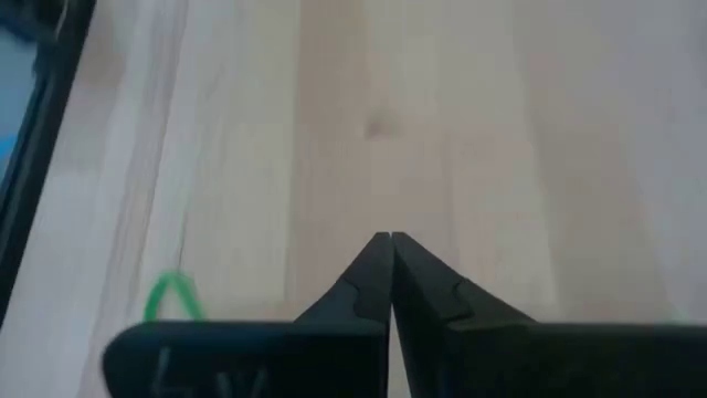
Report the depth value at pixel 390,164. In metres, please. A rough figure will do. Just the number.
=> 0.21
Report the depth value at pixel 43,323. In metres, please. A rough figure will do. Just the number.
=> 0.22
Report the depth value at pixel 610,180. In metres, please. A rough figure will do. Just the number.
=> 0.19
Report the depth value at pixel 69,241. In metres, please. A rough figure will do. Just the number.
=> 0.24
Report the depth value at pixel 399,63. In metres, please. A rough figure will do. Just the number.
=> 0.23
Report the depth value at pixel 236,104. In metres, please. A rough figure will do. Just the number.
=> 0.25
